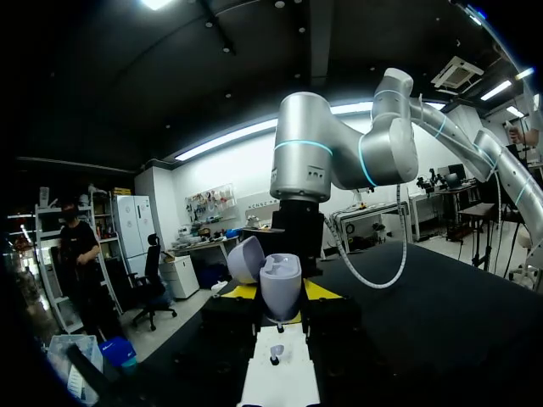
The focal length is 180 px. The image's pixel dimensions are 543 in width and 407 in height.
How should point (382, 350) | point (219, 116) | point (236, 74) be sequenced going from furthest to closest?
1. point (219, 116)
2. point (236, 74)
3. point (382, 350)

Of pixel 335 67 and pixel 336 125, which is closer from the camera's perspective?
pixel 336 125

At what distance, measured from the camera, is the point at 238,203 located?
324.2cm

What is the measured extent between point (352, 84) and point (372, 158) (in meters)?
3.500

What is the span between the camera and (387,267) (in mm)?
420

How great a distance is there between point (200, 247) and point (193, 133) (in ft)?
7.309

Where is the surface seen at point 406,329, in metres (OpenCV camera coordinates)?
(0.186, 0.176, 0.180)

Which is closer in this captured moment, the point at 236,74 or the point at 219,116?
the point at 236,74

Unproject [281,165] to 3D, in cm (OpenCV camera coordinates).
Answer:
(-0.4, -7.0, 25.5)

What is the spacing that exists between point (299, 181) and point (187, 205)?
12.490ft

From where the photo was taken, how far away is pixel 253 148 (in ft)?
10.618

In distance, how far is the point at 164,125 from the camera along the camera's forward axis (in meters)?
2.765

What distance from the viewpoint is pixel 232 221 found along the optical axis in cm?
325.0

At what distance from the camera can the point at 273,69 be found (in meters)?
2.305

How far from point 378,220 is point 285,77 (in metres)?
3.093

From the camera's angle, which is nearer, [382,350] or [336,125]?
[382,350]

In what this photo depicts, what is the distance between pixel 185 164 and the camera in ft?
11.445

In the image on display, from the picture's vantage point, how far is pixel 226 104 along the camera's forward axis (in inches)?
113.50

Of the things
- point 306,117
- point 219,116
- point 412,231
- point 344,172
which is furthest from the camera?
point 219,116

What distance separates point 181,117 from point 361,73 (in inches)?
146.10

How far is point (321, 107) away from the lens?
25.5 cm

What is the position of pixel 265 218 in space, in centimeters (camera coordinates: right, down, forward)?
(-33.4, 8.5, 314.1)

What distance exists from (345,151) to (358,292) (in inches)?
11.75
